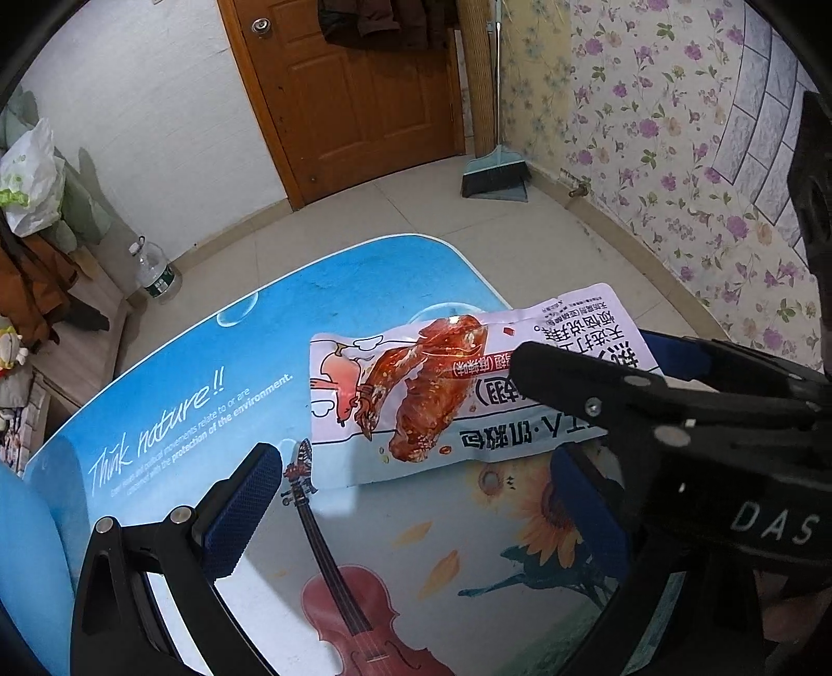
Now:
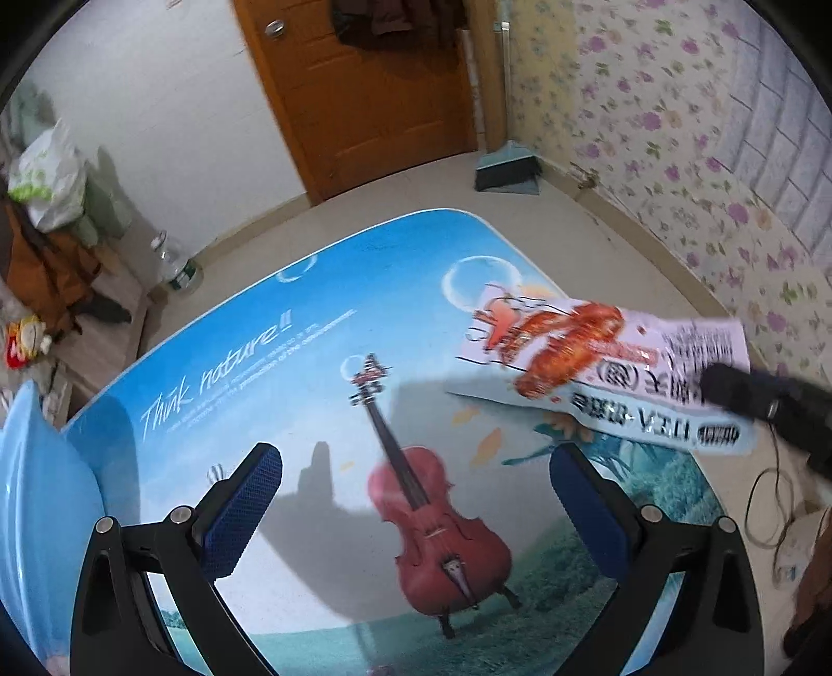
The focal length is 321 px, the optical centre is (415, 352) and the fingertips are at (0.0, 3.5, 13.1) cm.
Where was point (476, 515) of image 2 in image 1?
[423, 646]
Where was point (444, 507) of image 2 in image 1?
[387, 634]
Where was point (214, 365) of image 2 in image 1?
[150, 425]
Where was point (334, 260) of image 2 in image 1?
[276, 302]
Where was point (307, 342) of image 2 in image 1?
[238, 413]
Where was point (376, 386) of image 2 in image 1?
[309, 484]
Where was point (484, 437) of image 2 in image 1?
[440, 562]
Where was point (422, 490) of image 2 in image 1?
[362, 614]
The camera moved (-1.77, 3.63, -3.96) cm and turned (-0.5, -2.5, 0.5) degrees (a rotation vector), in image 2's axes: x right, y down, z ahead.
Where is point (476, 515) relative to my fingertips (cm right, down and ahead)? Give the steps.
Same point in image 1: (423, 646)
Lens distortion: too large to triangulate
Depth by eye: about 11.7 cm
Right of the camera: about 2.5 cm
Down from the camera: about 6.7 cm
Offset = (right, down, depth) - fingertips = (2.5, 6.7, 11.7) - (0.0, 3.5, 13.1) = (2.5, 3.2, -1.4) cm
Between the fingers? no
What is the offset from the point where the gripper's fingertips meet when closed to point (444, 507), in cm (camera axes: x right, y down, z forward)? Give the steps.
Same point in image 1: (387, 634)
Lens distortion: too large to triangulate
Depth by eye: about 12.2 cm
Right of the camera: about 1.2 cm
Down from the camera: about 6.5 cm
Offset = (right, down, depth) - fingertips = (1.2, 6.5, 12.2) - (0.0, 3.5, 13.1) = (1.2, 3.0, -0.9) cm
Between the fingers? no
